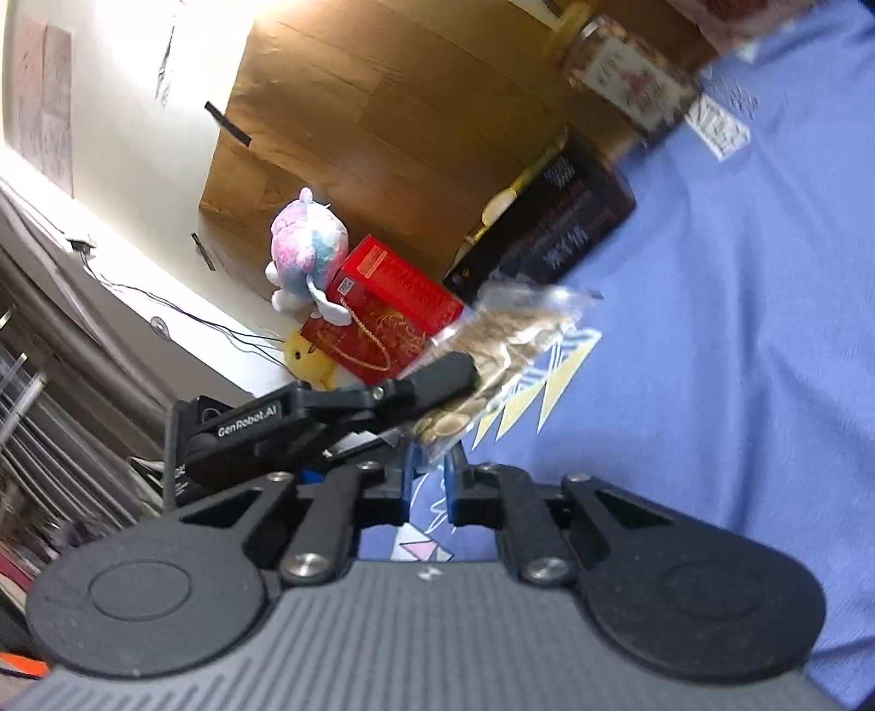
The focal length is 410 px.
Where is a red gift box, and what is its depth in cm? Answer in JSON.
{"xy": [396, 307], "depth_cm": 55.3}
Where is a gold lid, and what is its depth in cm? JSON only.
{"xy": [569, 23], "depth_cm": 26.3}
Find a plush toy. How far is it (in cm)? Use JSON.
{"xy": [311, 243], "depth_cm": 54.0}
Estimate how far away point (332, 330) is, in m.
0.608
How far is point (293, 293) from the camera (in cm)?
57.6
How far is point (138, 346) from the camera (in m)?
0.861
